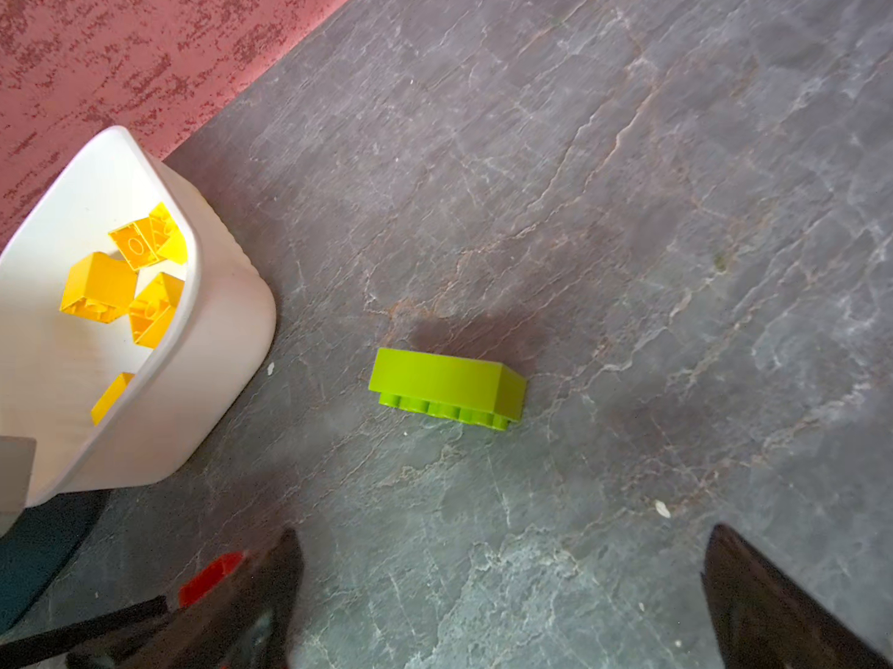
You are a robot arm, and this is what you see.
> Toward the lime green lego at column 474, row 392: must the white tub at column 55, row 356 shift left or right in the frame?
right
> To get to the white tub at column 55, row 356, which way along the depth axis does the lime green lego at column 474, row 392 move, closer to the camera or farther from it?
farther
